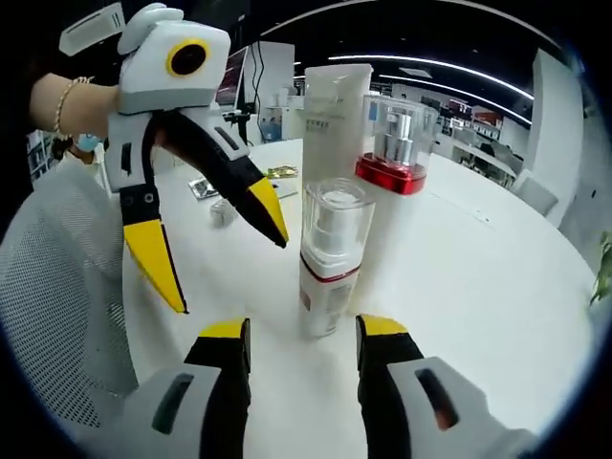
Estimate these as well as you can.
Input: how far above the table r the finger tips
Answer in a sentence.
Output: I'd estimate 4.2 centimetres.
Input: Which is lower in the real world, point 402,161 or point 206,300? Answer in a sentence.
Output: Point 206,300 is lower.
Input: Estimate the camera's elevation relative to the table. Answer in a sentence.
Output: The camera is at 16.2 centimetres.
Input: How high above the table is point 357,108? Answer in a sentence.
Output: Its height is 16.0 centimetres.
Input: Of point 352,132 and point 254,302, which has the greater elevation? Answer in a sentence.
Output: It's point 352,132.
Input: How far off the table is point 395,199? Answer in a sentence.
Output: It's 11.8 centimetres up.
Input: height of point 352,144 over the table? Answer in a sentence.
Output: It's 13.6 centimetres up.
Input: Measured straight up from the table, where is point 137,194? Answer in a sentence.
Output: Its height is 12.8 centimetres.
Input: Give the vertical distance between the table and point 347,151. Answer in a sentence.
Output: It's 13.0 centimetres up.
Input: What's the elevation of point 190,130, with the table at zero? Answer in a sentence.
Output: It's 14.9 centimetres up.
